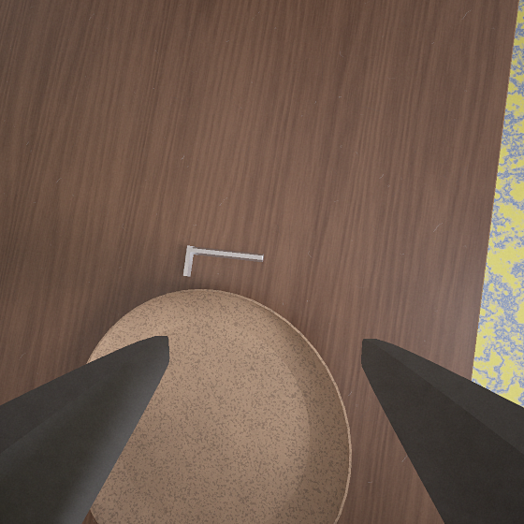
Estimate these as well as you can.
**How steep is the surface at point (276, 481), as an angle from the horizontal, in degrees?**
0 degrees.

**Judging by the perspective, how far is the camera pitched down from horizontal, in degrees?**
80 degrees.

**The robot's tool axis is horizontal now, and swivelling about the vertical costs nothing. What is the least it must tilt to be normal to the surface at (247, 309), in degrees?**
63 degrees.

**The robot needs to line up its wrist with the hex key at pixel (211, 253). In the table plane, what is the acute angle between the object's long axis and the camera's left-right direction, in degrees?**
7 degrees.

